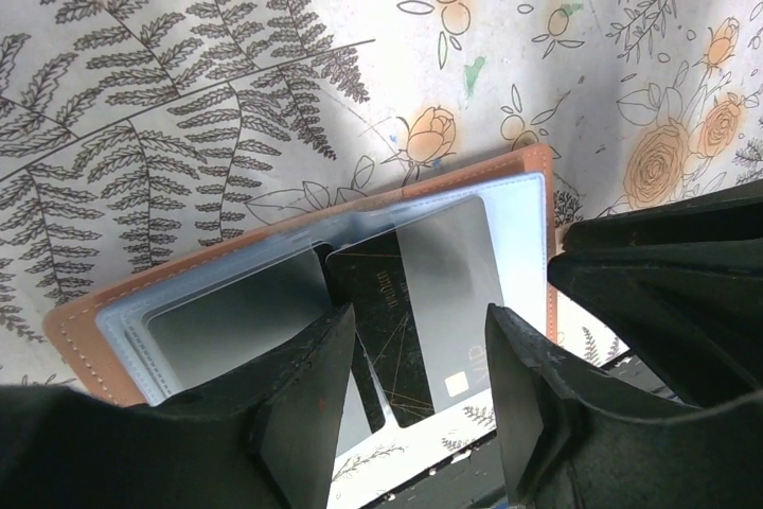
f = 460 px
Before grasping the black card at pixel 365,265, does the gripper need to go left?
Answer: Yes
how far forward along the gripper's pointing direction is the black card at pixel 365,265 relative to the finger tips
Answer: 0.9 centimetres.
